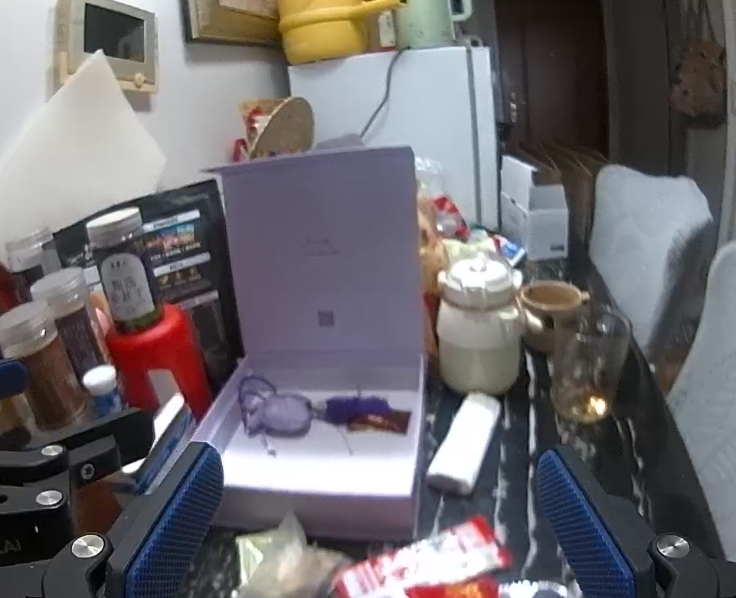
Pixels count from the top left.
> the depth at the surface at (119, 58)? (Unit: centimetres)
60.2 cm
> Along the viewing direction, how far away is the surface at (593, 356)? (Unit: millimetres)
435 mm
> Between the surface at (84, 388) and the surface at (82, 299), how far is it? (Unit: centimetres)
8.4 cm
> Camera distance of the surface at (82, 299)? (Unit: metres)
0.385 m
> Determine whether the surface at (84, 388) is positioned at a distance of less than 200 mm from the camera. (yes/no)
no
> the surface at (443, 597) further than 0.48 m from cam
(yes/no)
no
